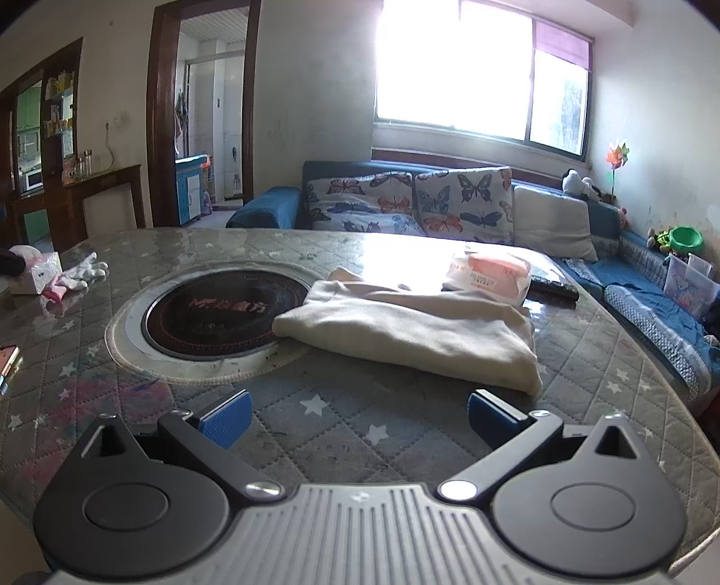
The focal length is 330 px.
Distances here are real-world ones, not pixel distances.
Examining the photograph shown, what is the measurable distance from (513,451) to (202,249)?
25.77 inches

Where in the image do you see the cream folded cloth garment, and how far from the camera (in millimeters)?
[414, 329], 333 millimeters

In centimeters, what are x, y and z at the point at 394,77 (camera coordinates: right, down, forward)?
(29.0, -195.8, 229.0)

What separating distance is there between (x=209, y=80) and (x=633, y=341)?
4.676 meters

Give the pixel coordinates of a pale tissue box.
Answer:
[34,272]

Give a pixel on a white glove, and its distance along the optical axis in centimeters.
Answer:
[86, 272], 45.3 centimeters

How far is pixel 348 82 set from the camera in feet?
5.758

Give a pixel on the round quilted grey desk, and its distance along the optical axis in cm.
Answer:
[405,432], 25.4 cm

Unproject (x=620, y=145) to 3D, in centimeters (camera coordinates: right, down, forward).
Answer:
(193.2, -122.9, 167.3)

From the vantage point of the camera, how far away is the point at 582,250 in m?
1.759

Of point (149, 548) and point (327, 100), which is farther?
point (327, 100)

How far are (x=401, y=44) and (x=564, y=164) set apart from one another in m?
1.796

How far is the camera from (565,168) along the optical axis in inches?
95.45

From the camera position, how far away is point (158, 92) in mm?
1678

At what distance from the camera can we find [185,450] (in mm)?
68

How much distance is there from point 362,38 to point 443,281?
2.016m

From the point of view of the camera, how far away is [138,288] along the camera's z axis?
1.461 feet

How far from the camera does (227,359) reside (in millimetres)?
324

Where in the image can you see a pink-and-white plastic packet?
(488, 275)

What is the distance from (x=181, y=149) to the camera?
10.672ft

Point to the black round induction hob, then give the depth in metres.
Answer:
(212, 315), 0.397 metres

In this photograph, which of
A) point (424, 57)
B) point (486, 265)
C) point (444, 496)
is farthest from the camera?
point (424, 57)

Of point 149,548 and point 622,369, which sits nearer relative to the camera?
point 149,548
